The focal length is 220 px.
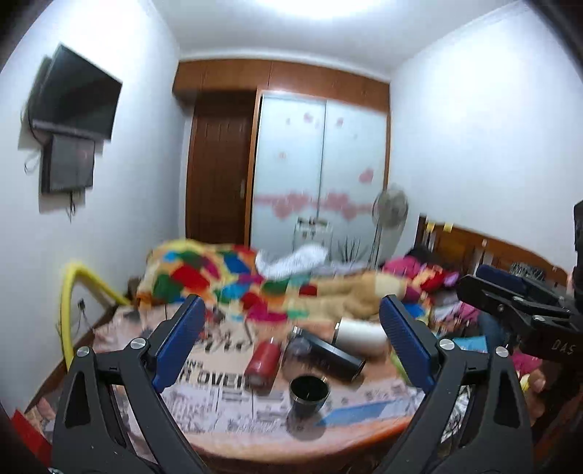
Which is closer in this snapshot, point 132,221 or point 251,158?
point 132,221

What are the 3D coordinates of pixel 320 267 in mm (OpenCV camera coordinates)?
(144, 164, 1121)

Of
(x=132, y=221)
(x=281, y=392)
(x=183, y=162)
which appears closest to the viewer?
(x=281, y=392)

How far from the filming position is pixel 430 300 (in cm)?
108.3

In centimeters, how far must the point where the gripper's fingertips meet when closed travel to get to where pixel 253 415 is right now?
38.6

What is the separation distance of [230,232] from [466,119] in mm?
2911

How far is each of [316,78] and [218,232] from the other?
7.565 feet

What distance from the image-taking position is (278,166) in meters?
2.288

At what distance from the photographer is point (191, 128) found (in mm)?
2597

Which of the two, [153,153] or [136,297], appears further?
[153,153]

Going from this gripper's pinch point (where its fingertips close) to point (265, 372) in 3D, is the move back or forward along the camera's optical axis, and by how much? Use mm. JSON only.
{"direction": "forward", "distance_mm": 269}

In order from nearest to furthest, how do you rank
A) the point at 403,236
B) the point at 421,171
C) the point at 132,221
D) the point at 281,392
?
the point at 281,392, the point at 132,221, the point at 421,171, the point at 403,236

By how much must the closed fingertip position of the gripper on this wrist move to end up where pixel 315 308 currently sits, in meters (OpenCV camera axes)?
(0.095, 0.270, 0.760)

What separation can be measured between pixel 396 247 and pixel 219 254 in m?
1.797

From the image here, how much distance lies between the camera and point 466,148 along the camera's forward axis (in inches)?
45.09

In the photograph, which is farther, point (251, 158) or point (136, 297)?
point (251, 158)

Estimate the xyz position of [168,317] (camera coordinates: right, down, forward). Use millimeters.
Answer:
(-470, 311, 711)

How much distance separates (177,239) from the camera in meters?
2.809

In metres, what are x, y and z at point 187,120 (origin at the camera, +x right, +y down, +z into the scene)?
(-1.451, -1.587, 2.557)

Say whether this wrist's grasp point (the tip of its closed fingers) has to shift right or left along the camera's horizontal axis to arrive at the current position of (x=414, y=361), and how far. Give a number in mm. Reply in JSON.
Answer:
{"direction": "right", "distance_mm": 49}

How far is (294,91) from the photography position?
2073 millimetres

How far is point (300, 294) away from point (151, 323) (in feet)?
2.165

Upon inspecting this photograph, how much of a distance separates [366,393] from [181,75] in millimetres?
3012

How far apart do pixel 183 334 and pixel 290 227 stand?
2.344 metres

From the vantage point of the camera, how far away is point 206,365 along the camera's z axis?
17.73 inches

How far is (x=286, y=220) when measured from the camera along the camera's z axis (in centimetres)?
240.6

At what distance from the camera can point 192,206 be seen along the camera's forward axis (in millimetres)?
2822
